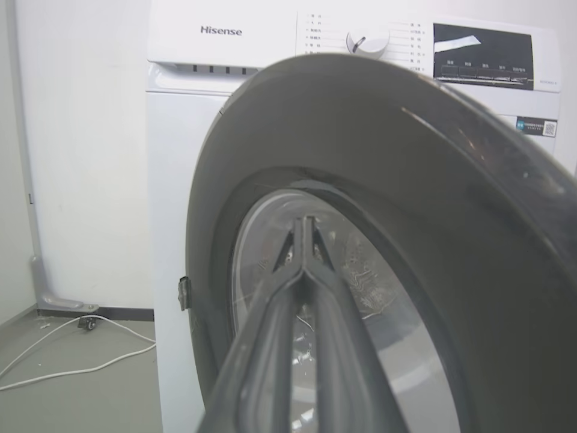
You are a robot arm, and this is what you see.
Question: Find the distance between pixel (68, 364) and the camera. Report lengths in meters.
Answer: 0.906 meters.

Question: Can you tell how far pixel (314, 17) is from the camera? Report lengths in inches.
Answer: 15.4 inches.

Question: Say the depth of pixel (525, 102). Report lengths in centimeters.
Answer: 39.4 centimeters.

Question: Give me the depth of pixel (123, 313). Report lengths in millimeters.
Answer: 1128 millimeters.

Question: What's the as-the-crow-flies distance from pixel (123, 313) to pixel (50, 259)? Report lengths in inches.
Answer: 12.5 inches.

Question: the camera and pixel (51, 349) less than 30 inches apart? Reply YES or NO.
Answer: NO.

